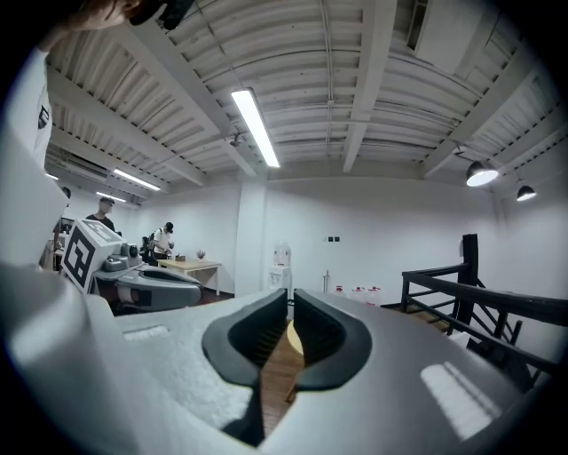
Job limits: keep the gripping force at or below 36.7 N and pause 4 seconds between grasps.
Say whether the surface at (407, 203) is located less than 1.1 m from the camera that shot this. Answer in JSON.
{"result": false}
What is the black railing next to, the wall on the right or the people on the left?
The wall on the right.
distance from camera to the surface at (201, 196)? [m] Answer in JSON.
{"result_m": 3.05}
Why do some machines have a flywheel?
A flywheel stores rotational energy and helps keep the machine's speed steady.
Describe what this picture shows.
A wide-angle view over a gripper with black jaws shows a white room with ceiling lights, a few people and a table on the left, and a dark railing on the right.
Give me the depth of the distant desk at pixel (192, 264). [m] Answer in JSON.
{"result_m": 2.25}
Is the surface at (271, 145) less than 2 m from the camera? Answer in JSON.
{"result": true}
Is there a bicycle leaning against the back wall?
No, there is no bicycle against the back wall.
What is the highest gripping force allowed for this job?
The highest gripping force allowed is 36.7 N.
